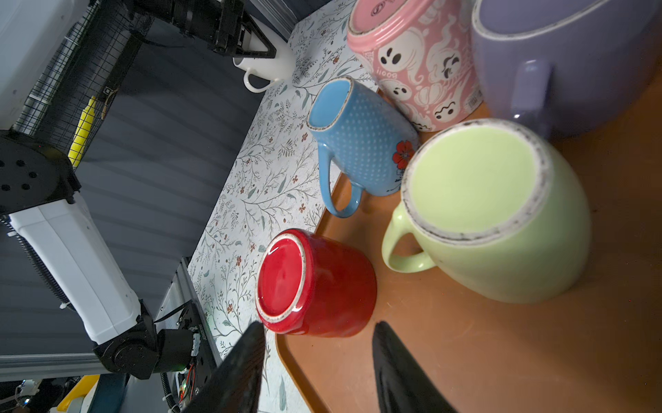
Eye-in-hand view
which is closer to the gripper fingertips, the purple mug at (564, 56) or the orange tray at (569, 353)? the orange tray
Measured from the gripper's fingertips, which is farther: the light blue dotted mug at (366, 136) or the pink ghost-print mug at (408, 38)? the pink ghost-print mug
